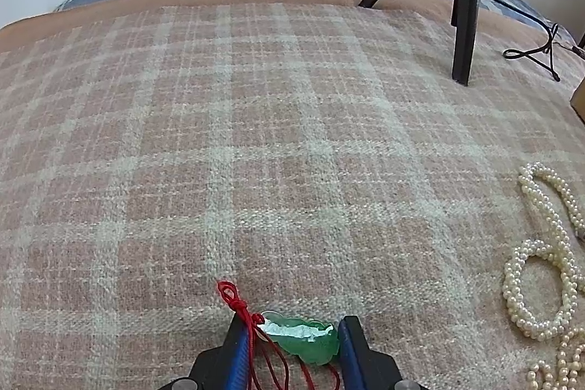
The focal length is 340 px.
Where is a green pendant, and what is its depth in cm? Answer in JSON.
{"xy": [314, 342], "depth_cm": 11.1}
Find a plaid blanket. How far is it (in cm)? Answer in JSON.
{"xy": [123, 154], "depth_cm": 15.3}
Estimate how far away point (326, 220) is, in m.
0.14
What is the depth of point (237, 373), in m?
0.09
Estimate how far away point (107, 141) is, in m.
0.16
